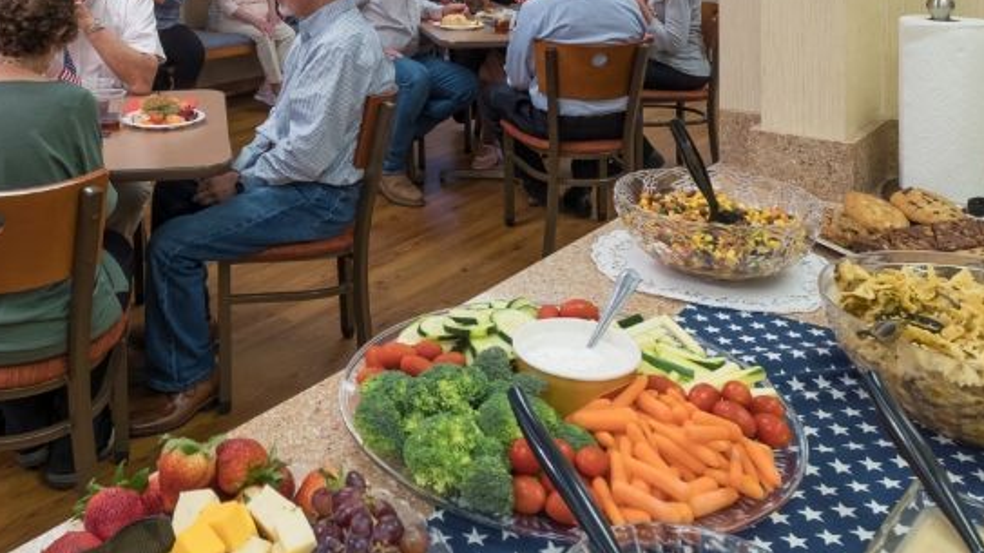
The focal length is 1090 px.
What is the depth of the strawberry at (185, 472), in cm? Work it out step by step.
Edges: (170, 437), (170, 507)
Physical span across the view ≈ 5.8 cm
Span in the image = 507 − 437 = 70 px
Depth = focal length × physical span / span in the image = 1090 × 5.8 / 70 = 90.3 cm
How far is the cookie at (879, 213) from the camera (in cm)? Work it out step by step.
Edges: (843, 198), (909, 225)
Physical span across the view ≈ 10.3 cm
Span in the image = √((909 − 843)² + (225 − 198)²) = 71 px
Depth = focal length × physical span / span in the image = 1090 × 10.3 / 71 = 158.1 cm
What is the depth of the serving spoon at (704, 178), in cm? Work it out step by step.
Edges: (669, 122), (736, 224)
Physical span across the view ≈ 17.5 cm
Span in the image = √((736 − 669)² + (224 − 122)²) = 122 px
Depth = focal length × physical span / span in the image = 1090 × 17.5 / 122 = 156.4 cm
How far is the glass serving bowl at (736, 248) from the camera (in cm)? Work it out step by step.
Edges: (612, 194), (813, 244)
Physical span across the view ≈ 28.3 cm
Span in the image = √((813 − 612)² + (244 − 194)²) = 207 px
Depth = focal length × physical span / span in the image = 1090 × 28.3 / 207 = 149.0 cm
